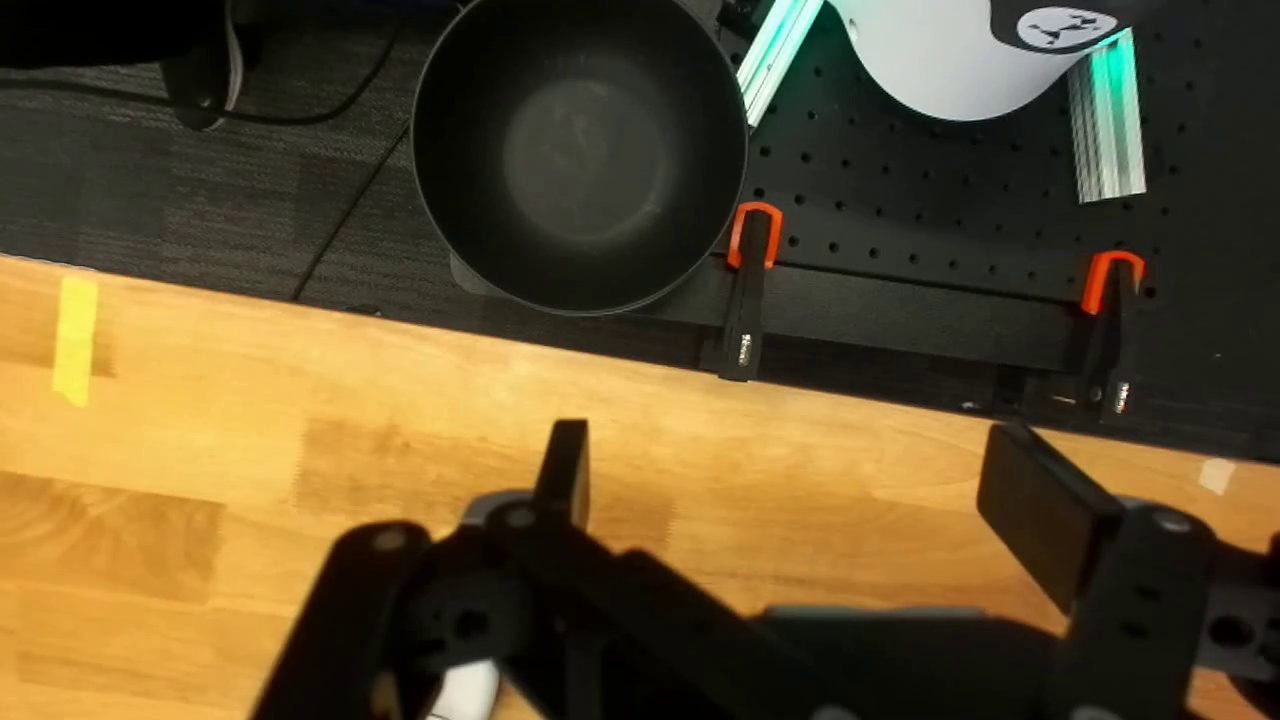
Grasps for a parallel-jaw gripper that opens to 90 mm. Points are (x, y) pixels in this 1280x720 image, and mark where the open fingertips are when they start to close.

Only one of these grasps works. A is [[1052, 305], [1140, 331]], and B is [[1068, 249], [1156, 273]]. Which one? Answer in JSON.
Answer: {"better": "A", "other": "off_balance"}

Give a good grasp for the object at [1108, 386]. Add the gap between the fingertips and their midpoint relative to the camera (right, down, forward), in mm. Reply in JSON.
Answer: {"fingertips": [[1052, 306], [1140, 331]], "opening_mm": 69, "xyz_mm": [320, -31, 518]}

